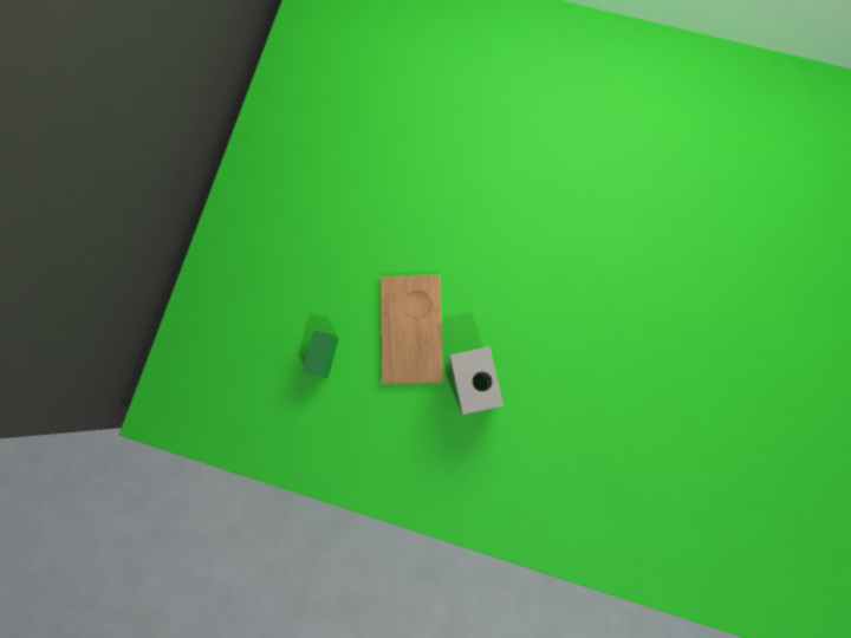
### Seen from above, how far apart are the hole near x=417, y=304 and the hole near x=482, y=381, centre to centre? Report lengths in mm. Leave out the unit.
139

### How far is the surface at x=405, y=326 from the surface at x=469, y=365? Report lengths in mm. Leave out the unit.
125

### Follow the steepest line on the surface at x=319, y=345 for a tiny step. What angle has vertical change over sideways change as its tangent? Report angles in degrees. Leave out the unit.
0

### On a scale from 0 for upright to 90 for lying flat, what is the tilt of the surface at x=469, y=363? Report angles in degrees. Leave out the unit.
90

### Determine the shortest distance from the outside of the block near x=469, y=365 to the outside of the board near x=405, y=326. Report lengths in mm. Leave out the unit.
10

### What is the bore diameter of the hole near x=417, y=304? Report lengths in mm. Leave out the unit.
41

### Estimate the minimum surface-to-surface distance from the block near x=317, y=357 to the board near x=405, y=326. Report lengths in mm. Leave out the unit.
62

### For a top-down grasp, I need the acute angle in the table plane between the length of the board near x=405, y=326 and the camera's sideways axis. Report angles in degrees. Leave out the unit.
89

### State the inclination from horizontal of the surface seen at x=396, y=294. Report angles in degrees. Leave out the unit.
1

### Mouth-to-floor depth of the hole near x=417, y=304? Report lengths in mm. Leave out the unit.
4

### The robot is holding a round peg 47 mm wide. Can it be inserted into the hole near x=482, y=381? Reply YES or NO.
NO

